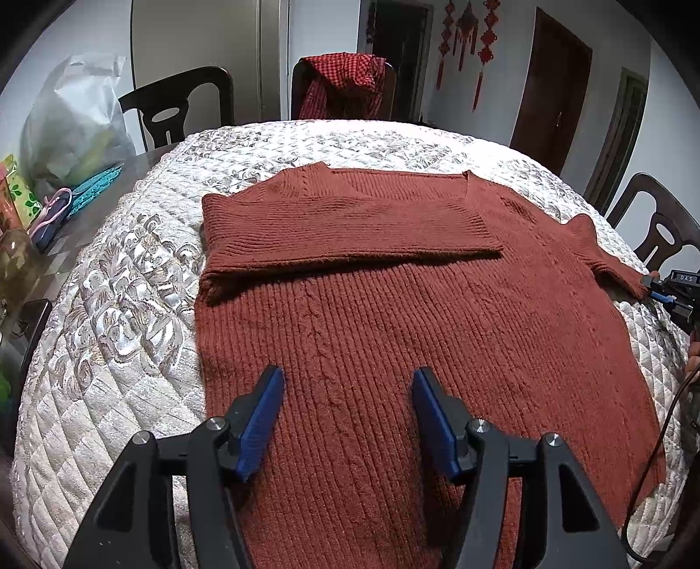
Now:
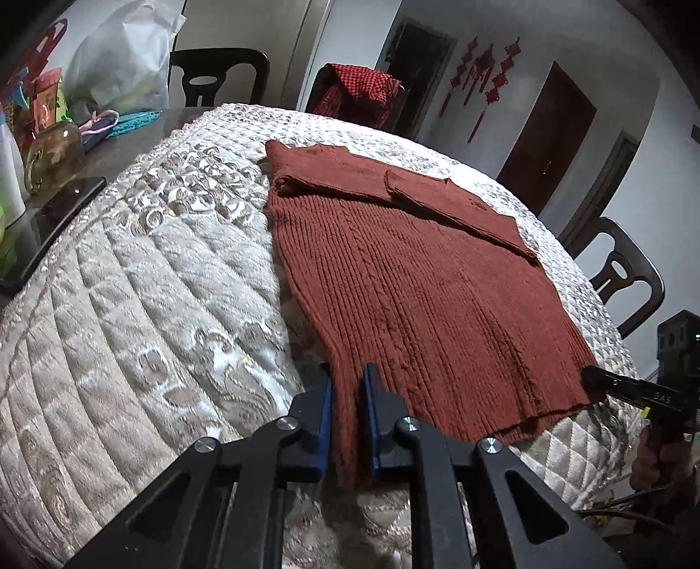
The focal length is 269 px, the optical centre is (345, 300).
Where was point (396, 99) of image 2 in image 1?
[385, 79]
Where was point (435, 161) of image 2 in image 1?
[446, 145]
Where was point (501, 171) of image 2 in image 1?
[514, 134]
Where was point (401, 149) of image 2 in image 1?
[401, 139]
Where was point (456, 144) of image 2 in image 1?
[464, 113]
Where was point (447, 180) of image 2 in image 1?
[467, 173]
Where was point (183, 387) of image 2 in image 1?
out of view
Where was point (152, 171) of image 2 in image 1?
[86, 280]
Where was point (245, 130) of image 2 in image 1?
[200, 171]
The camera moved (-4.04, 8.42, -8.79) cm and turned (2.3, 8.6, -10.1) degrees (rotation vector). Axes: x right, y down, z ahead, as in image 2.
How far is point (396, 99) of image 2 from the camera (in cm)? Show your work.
Match in image 1: (385, 79)
Lens distortion: too large to triangulate
Estimated depth ≈ 88.5 cm
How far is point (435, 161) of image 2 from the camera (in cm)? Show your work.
Match in image 1: (446, 145)
Lens distortion: too large to triangulate
Estimated depth ≈ 54.4 cm
